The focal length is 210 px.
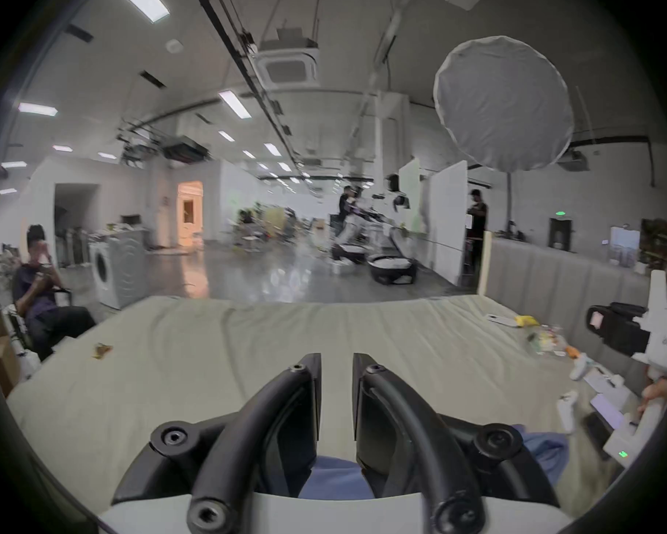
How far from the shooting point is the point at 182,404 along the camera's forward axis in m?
0.319

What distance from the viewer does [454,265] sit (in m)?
2.619

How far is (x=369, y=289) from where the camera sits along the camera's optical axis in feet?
8.815

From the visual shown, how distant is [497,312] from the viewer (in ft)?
2.566

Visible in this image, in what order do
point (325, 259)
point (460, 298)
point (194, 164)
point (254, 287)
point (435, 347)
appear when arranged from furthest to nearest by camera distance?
1. point (194, 164)
2. point (325, 259)
3. point (254, 287)
4. point (460, 298)
5. point (435, 347)

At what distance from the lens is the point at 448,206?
2.741 meters

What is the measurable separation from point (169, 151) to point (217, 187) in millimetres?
2131

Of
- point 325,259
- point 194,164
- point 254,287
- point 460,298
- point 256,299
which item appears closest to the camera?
point 460,298

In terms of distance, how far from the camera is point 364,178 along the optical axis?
697.3 cm

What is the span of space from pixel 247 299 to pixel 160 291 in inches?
52.34

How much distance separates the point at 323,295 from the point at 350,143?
6.302 metres

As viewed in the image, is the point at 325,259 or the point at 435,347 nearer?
the point at 435,347

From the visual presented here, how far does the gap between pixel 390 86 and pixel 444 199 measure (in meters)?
2.526

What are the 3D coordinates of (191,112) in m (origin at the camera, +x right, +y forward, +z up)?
(-4.608, 4.443, 4.971)

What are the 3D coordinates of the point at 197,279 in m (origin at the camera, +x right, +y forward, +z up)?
(-2.223, 2.958, -0.205)

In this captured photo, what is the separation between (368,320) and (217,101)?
5466 millimetres

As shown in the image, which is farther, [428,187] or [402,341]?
[428,187]

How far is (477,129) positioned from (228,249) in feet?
20.470

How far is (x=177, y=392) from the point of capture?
13.67 inches

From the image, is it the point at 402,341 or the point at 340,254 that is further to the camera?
the point at 340,254

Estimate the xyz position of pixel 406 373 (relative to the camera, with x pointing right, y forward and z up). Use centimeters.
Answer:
(19.4, 48.9, -28.6)

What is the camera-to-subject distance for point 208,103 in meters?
3.297

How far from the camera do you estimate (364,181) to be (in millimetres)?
7012
